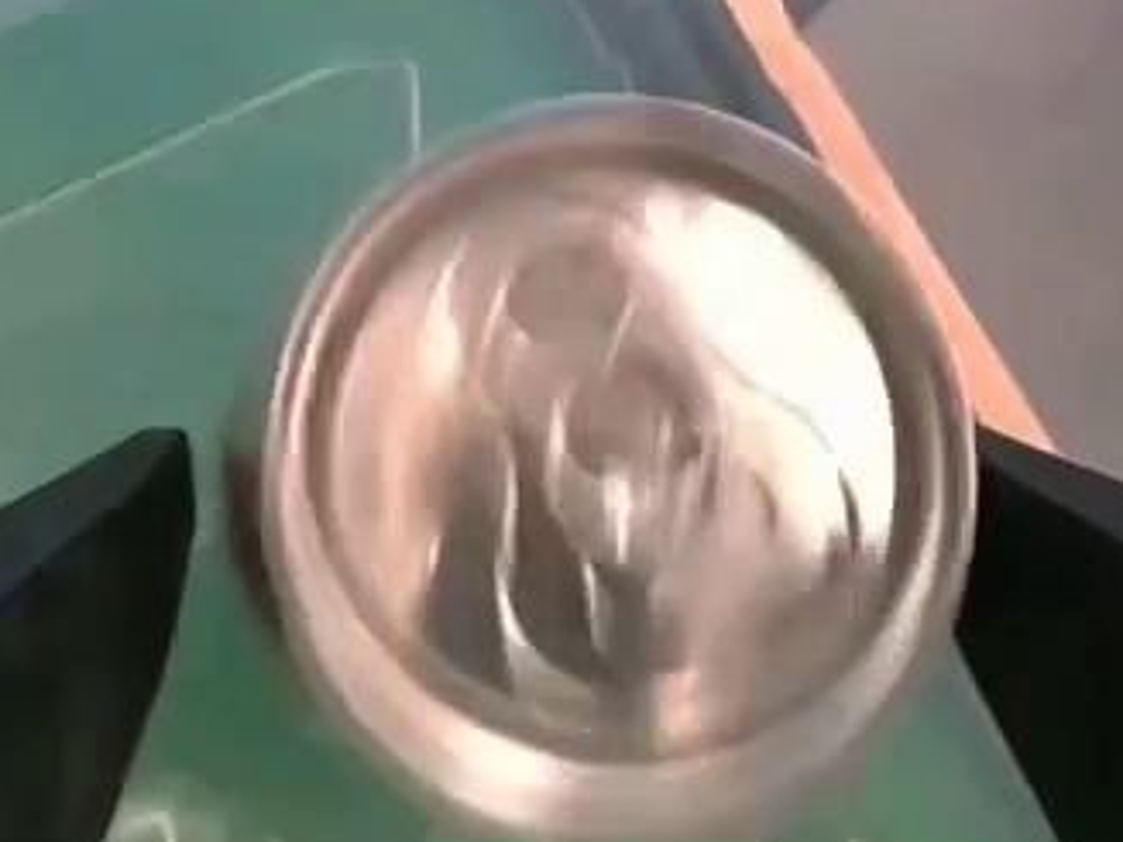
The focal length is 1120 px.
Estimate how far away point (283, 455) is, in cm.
9.7
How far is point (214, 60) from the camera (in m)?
0.22
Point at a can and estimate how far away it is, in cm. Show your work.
Pixel: (606, 475)
Endpoints: (378, 751), (840, 196)
Size in pixels = sqrt((840 - 378)^2 + (751 - 196)^2) = 722 px
Physical size ≈ 6.5 cm
Distance = focal length * physical size / size in pixels = 1120 * 6.5 / 722 = 10.1 cm
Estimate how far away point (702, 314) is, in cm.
10.3
